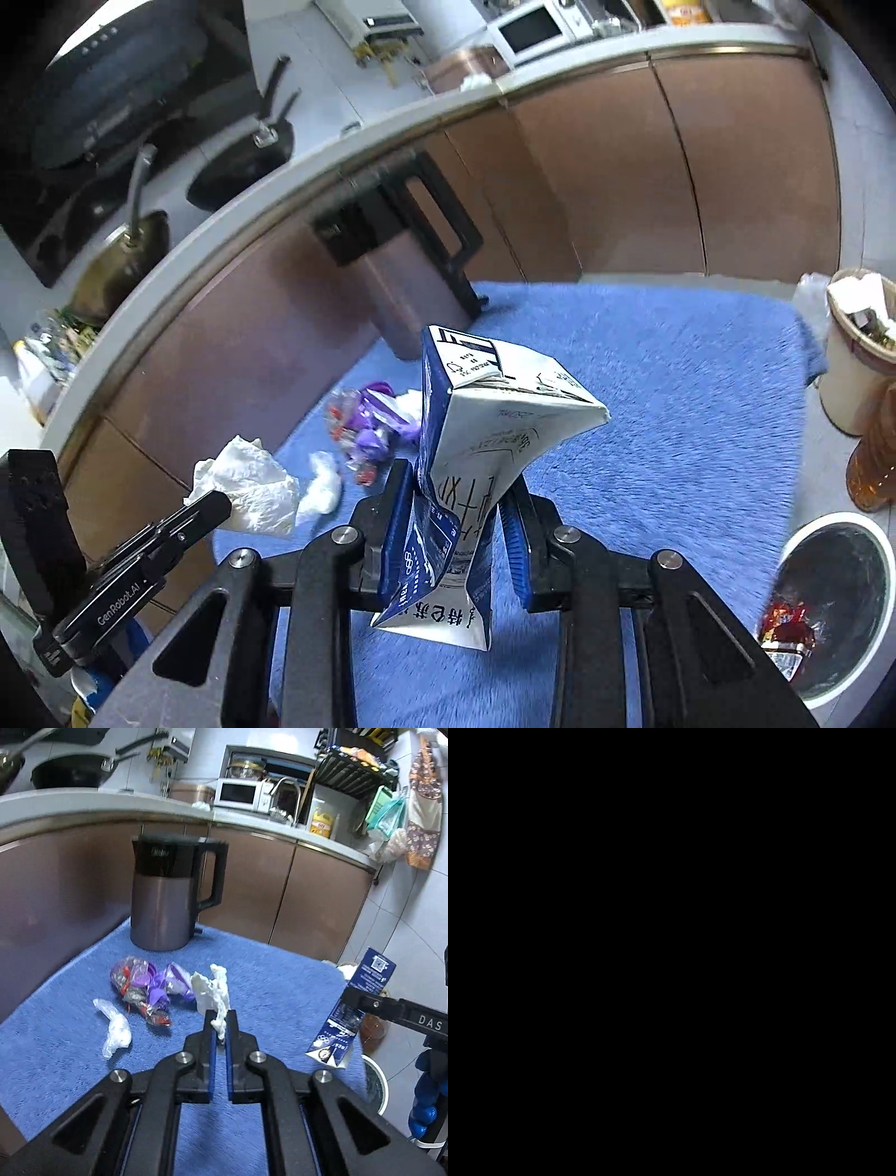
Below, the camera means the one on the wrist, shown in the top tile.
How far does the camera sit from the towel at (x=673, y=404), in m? I'd say 0.231 m.
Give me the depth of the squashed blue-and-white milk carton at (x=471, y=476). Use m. 0.089 m from the camera.
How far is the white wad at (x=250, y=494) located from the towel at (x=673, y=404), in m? I'd say 0.308 m.
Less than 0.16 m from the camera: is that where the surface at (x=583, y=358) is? no
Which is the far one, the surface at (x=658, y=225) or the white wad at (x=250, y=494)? It's the surface at (x=658, y=225).
